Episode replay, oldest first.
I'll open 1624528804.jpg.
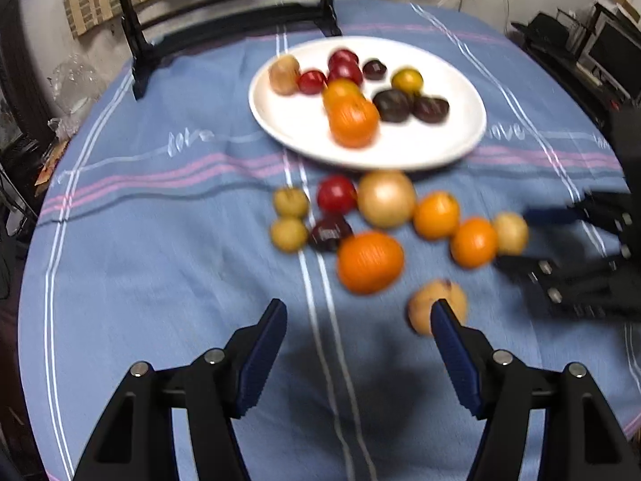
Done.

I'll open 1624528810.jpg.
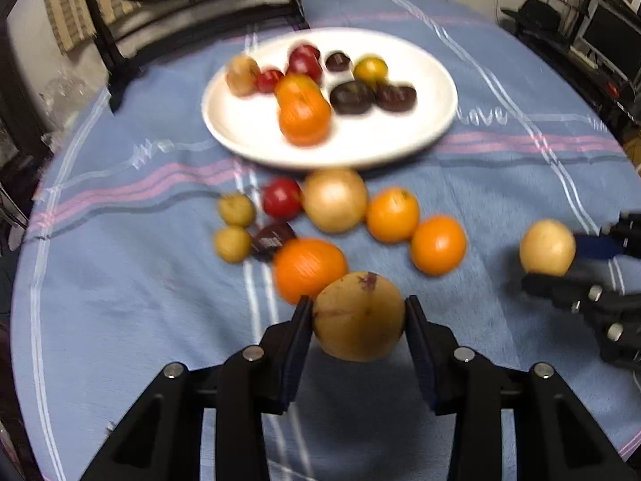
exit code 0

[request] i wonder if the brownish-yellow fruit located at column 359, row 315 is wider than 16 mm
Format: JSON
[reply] {"result": true}
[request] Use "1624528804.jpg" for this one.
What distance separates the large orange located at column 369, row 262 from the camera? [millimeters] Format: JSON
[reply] {"result_mm": 167}
